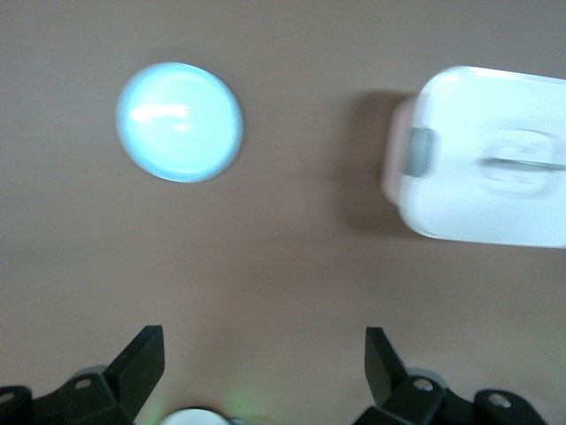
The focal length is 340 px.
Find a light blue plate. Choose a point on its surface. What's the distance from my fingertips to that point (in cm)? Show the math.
Where the fingertips would meet: pixel (264, 345), depth ≈ 16.4 cm
Light blue plate: pixel (179, 123), depth ≈ 55.7 cm
Ahead = object depth - fingertip depth = 55.7 - 16.4 = 39.3 cm
Right of the fingertips ≈ -16.2 cm
Down from the fingertips ≈ -21.3 cm
Distance = √(ahead² + right² + down²) = √(39.3² + (-16.2)² + (-21.3)²) = 47.5 cm
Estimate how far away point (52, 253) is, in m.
0.592
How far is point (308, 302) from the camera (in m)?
0.670
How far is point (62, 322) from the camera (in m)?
0.624
